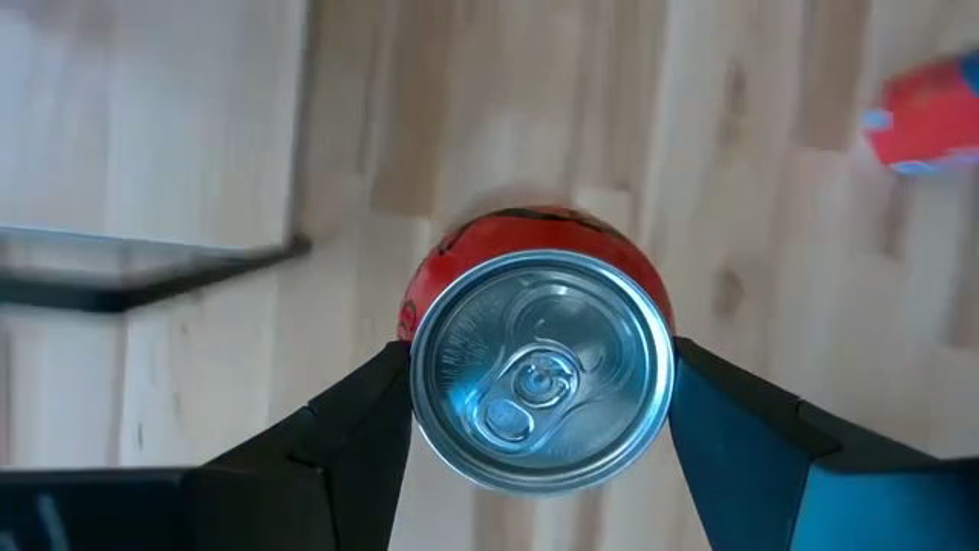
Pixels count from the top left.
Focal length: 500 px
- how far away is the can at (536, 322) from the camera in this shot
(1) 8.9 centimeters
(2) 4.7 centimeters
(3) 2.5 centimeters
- 1
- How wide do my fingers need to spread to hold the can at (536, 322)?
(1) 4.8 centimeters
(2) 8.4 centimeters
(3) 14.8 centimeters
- 1
